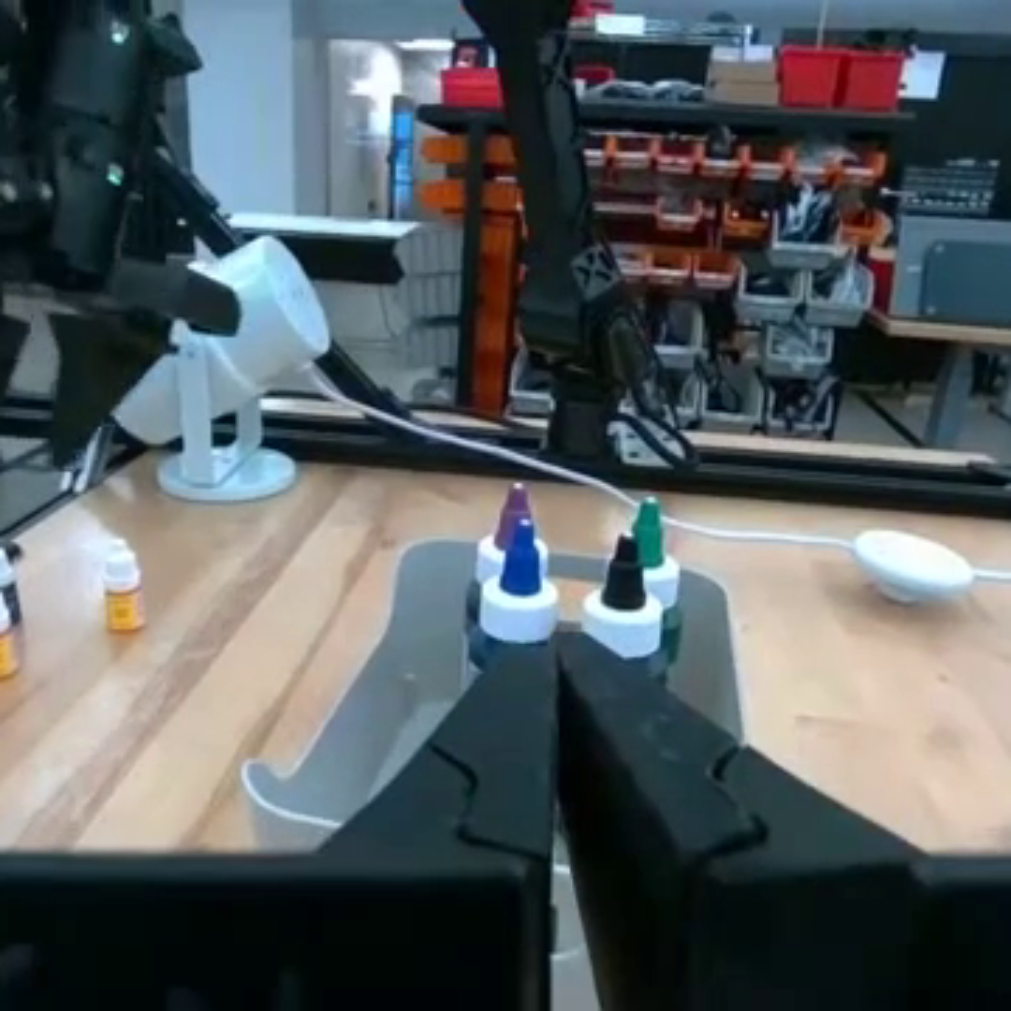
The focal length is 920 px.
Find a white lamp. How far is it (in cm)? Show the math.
Position in the image: (212, 380)
Edge pixels: (177, 497), (299, 266)
Span in the image = sqrt((299 - 177)^2 + (497 - 266)^2) = 261 px
True span: about 18.9 cm
Distance from the camera = focal length * true span / span in the image = 920 * 18.9 / 261 = 66.6 cm
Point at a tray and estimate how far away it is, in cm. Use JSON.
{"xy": [405, 689], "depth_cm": 39.6}
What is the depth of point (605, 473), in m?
0.718
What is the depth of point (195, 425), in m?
0.636
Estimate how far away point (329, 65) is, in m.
4.457
